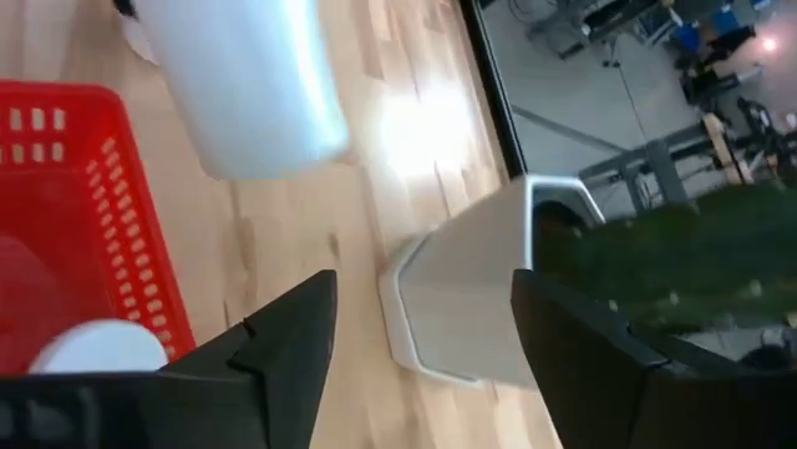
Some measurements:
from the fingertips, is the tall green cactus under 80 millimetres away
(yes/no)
No

